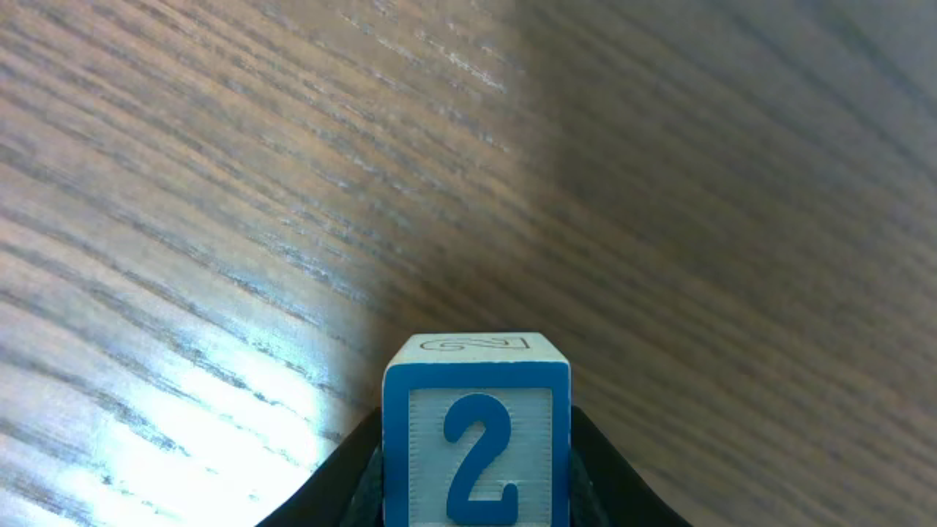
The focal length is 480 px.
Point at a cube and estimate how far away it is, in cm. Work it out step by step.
Pixel: (476, 385)
Opposite edges: (384, 430), (568, 428)
Apparent size = sqrt((568 - 384)**2 + (430 - 428)**2) = 184 px
Actual size ~ 3.0 cm
Distance from the camera = focal length * actual size / apparent size = 480 * 3.0 / 184 = 7.8 cm
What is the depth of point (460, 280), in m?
0.108
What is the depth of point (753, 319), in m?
0.116
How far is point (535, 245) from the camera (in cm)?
11.0
